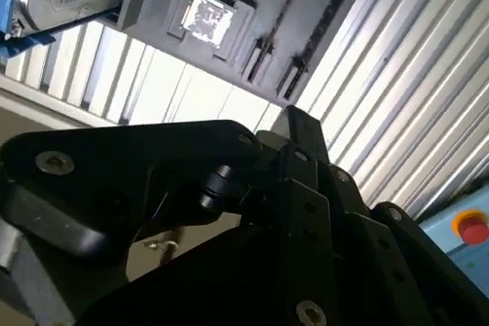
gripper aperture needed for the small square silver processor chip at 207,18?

The real-world width of the small square silver processor chip at 207,18 is close to 1.4 inches.

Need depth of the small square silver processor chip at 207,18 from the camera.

The distance from the camera to the small square silver processor chip at 207,18 is 12.7 inches.

